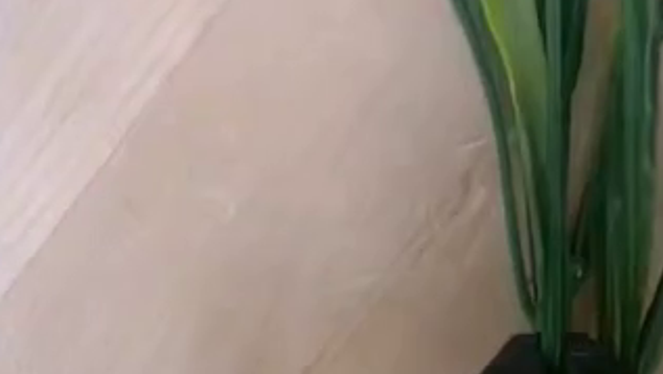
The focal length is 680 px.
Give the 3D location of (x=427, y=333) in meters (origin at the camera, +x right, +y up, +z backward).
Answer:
(0.015, -0.022, -0.101)

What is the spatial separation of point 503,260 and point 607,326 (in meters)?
0.019

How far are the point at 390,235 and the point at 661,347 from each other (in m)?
0.044

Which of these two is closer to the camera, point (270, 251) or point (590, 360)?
point (590, 360)

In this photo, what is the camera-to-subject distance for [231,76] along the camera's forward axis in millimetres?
108

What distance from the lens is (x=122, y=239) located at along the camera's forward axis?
0.112m

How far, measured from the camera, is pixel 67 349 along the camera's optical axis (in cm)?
11.5

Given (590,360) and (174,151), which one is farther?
(174,151)

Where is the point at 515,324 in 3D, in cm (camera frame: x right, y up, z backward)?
(2.8, -2.1, -9.8)

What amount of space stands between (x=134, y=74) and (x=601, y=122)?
0.071m

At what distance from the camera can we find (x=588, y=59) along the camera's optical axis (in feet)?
0.313

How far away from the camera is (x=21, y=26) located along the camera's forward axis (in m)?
0.116

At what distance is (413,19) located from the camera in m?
0.101

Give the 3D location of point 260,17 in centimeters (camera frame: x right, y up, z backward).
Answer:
(-1.0, 2.5, -10.6)

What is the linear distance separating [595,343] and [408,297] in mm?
29

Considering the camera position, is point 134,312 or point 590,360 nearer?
point 590,360

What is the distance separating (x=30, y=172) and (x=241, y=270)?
3.7 centimetres

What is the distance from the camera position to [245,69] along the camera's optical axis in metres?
0.107

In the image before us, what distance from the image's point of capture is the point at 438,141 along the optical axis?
0.329 feet

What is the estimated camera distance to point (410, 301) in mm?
102

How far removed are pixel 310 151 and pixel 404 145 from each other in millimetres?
14
